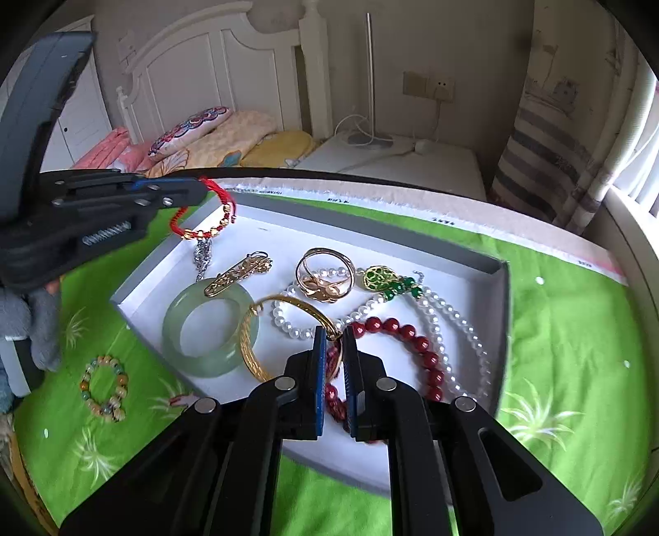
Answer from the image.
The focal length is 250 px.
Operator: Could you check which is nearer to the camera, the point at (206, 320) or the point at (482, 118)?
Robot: point at (206, 320)
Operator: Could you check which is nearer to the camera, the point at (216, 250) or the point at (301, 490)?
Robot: point at (301, 490)
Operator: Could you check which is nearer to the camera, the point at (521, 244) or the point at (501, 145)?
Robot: point at (521, 244)
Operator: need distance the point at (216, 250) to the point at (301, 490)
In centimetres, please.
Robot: 21.8
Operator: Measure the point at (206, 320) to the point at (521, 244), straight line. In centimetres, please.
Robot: 31.1
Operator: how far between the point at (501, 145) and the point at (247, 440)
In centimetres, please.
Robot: 99.1
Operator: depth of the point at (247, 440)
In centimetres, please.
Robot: 4.9
